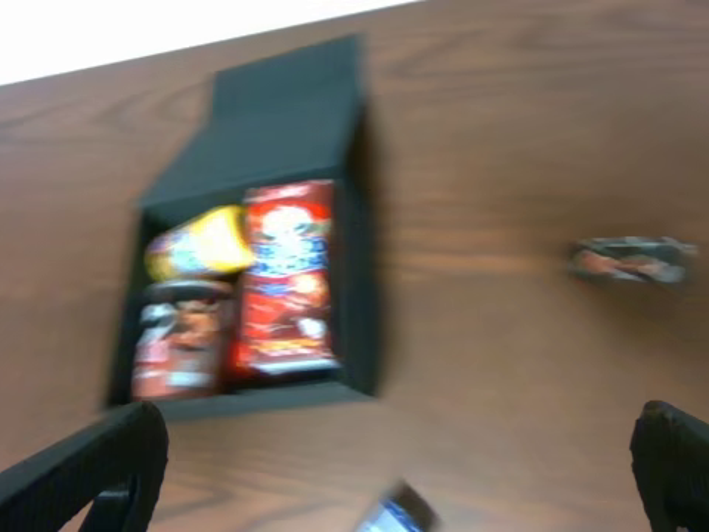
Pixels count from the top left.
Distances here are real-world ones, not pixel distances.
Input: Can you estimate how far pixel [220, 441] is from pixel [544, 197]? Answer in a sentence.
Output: The distance separating pixel [544, 197] and pixel [220, 441] is roughly 349 mm.
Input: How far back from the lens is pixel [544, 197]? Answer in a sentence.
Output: Looking through the camera, pixel [544, 197] is about 404 mm away.
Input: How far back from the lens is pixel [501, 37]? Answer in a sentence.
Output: Pixel [501, 37] is at a depth of 490 mm.
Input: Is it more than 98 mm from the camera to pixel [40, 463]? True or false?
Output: false
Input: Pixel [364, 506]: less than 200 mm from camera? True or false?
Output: false
